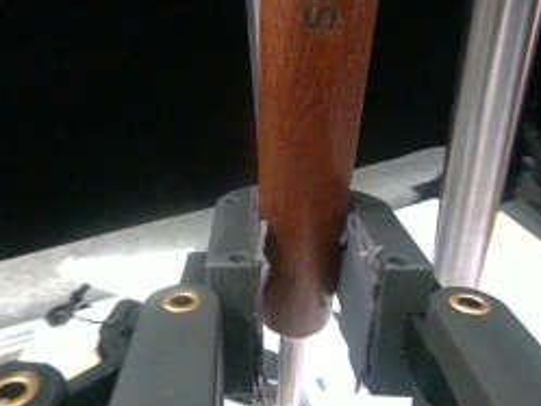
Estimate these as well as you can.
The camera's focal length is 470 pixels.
Question: Which would the camera see as farther away: point <94, 239> or point <111, 133>?
Answer: point <94, 239>

Question: How far away from the viewer does point <335, 70> sit? Answer in mm. Leave out the unit.
Answer: 78

Question: Please report how much more distance separates the camera from point <155, 211> than from point <196, 48>. Answer in mm. Leave out the unit.
Answer: 239

